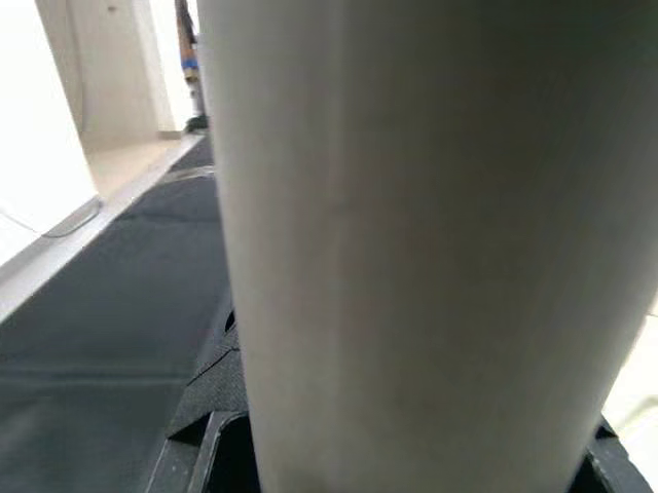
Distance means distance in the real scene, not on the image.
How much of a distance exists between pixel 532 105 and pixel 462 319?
0.03 metres

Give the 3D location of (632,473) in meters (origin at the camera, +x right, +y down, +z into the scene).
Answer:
(0.046, 0.035, 0.061)

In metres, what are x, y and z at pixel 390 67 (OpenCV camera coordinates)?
(0.006, -0.018, 0.042)

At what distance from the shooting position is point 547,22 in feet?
0.13

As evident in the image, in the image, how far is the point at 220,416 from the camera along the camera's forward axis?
2.60 inches

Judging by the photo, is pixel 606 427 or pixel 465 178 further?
pixel 606 427

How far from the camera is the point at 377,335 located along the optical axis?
0.05m

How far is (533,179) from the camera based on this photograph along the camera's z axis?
4.4 cm

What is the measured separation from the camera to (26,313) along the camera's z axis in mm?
321

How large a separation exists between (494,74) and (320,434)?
0.05m

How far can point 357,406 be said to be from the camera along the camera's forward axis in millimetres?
58

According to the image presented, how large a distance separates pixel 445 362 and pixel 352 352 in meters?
0.01

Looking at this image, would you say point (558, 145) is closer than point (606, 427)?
Yes

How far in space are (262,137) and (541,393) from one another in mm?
49

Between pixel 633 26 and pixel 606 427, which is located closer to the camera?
pixel 633 26

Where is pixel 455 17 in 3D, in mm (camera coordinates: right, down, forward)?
(12, -22, 40)

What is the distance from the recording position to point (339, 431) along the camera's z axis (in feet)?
0.20

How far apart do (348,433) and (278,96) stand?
4.8 cm

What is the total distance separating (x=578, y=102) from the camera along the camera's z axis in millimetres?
43

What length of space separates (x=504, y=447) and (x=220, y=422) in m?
0.04

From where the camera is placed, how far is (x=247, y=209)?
0.05 metres
